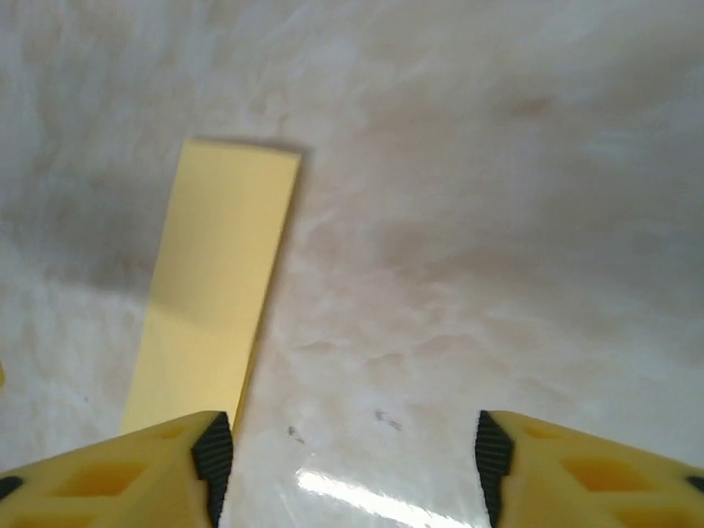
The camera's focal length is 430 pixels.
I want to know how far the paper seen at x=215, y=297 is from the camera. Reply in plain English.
Around 10.1 inches.
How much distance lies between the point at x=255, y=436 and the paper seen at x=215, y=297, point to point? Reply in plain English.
Looks like 3.2 inches.
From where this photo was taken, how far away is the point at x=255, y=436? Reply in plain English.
The point at x=255, y=436 sits about 9.2 inches away.
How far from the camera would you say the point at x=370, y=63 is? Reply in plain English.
It's roughly 8.7 inches from the lens.
